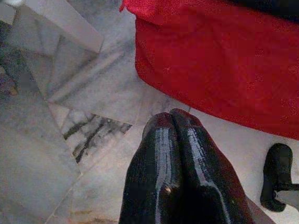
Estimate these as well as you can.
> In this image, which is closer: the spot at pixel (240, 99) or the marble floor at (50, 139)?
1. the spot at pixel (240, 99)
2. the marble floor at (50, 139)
1. the spot at pixel (240, 99)
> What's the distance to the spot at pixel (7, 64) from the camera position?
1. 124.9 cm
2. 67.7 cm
2. 67.7 cm
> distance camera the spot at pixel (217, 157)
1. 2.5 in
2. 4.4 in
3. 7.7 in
1. 2.5 in
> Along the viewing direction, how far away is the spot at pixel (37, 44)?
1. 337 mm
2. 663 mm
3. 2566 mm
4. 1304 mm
2. 663 mm
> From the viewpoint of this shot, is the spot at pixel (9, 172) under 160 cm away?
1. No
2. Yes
2. Yes
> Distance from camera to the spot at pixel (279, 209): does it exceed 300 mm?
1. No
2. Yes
2. Yes
